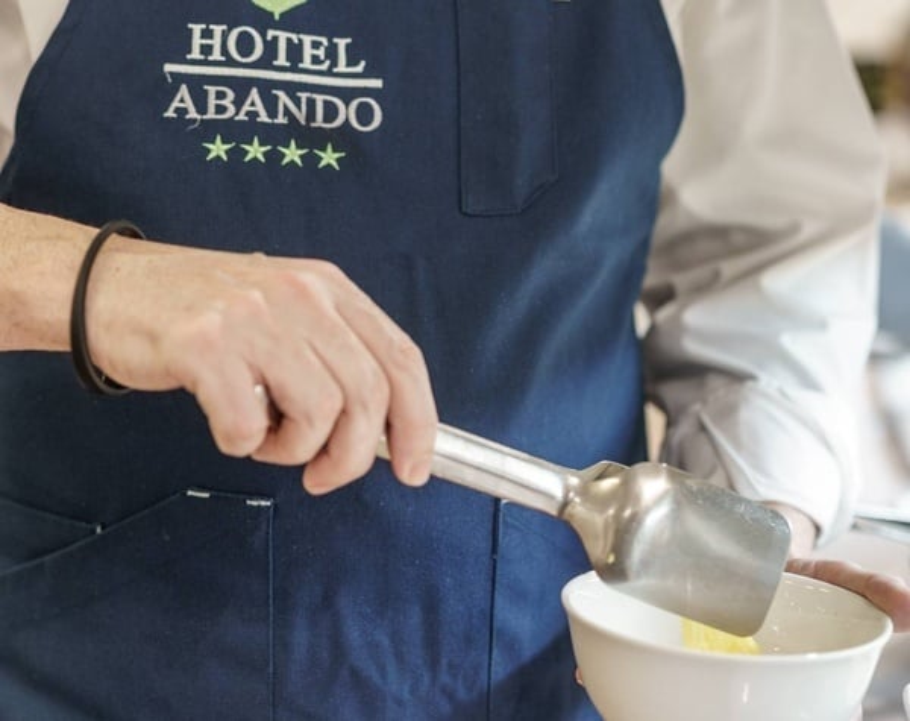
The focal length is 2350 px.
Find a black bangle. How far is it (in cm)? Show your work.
Position in the image: (78, 313)
Edge pixels: (87, 389), (103, 225)
Span in the image = sqrt((103 - 87)**2 + (389 - 225)**2) = 165 px
True span ~ 6.7 cm
Depth = focal length * true span / span in the image = 2350 * 6.7 / 165 = 95.4 cm
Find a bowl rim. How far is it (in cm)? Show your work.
Position in the image: (734, 656)
Edge pixels: (571, 620), (886, 641)
Span in the image = sqrt((886 - 571)**2 + (641 - 620)**2) = 316 px
True span ~ 13.3 cm
Depth = focal length * true span / span in the image = 2350 * 13.3 / 316 = 98.9 cm
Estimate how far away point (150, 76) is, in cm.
112.0
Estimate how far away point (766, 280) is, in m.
1.303
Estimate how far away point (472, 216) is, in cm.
115.1
